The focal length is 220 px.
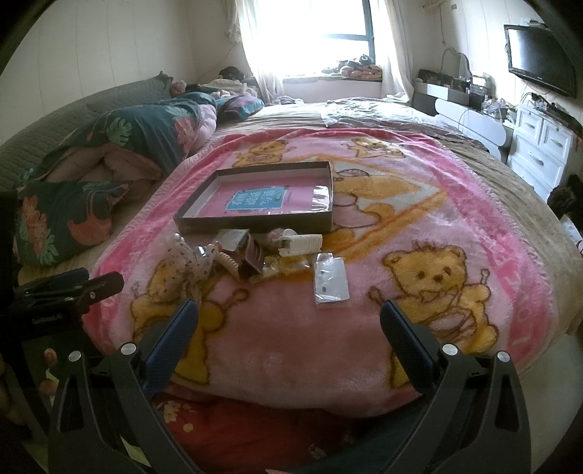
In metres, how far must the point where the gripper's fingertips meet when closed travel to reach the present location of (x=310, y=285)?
0.160

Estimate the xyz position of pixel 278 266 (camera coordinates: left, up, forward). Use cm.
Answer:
(1.5, -3.6, 30.3)

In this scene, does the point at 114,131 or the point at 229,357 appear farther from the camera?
the point at 114,131

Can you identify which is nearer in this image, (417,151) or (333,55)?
(417,151)

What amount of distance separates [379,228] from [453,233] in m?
0.149

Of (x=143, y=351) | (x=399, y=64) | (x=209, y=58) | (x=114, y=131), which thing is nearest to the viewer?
(x=143, y=351)

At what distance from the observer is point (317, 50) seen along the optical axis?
222.8cm

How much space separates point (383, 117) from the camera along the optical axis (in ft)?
3.368

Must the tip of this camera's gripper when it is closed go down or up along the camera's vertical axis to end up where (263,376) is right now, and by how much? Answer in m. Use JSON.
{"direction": "down", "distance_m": 0.123}

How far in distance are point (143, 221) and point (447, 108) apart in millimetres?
2565

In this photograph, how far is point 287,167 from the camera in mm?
536

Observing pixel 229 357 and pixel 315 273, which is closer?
pixel 229 357

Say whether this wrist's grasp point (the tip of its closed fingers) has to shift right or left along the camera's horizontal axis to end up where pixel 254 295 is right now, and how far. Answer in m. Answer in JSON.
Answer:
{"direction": "left", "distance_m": 0.046}

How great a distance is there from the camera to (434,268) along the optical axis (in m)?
0.276

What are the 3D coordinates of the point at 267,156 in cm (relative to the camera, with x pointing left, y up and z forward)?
(6.9, 27.0, 68.8)

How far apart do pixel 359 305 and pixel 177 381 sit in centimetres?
27.6

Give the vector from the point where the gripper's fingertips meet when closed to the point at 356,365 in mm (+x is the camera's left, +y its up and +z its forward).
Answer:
(-75, -105, 85)

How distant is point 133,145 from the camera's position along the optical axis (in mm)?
516

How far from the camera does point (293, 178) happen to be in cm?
53.6

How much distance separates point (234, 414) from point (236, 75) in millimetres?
3096

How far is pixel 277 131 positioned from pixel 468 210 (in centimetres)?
73.9

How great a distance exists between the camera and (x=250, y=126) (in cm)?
113.1

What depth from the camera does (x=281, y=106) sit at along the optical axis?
161.2 cm

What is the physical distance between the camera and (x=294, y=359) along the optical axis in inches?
8.72

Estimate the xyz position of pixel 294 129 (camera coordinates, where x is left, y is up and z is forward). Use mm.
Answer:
(-20, 454, 843)

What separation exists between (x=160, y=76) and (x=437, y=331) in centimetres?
263.2

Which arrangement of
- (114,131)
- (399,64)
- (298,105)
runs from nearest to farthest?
(114,131), (298,105), (399,64)
